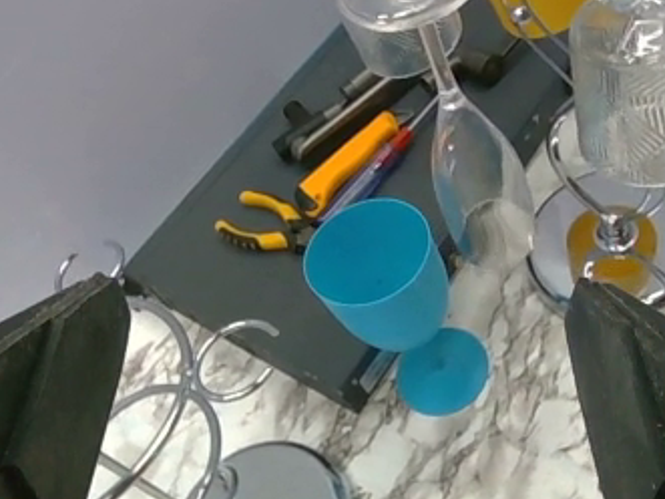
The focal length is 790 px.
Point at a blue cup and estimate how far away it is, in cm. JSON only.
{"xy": [376, 270], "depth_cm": 54.7}
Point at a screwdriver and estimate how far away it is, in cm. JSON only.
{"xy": [366, 182], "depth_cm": 69.5}
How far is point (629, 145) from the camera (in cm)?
36.2
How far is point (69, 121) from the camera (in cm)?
71.7
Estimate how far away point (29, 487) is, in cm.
11.2
